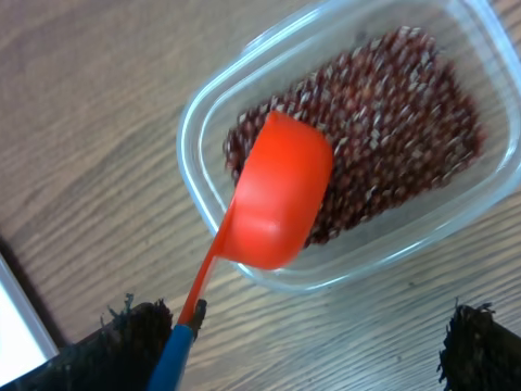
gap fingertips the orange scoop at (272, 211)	5.7 cm
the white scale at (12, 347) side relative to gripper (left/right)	left
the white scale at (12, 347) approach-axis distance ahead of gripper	10.6 cm
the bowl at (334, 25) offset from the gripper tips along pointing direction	10.8 cm
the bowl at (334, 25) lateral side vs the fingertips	right
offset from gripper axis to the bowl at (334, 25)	right by 1.0 cm, then up by 7.5 cm
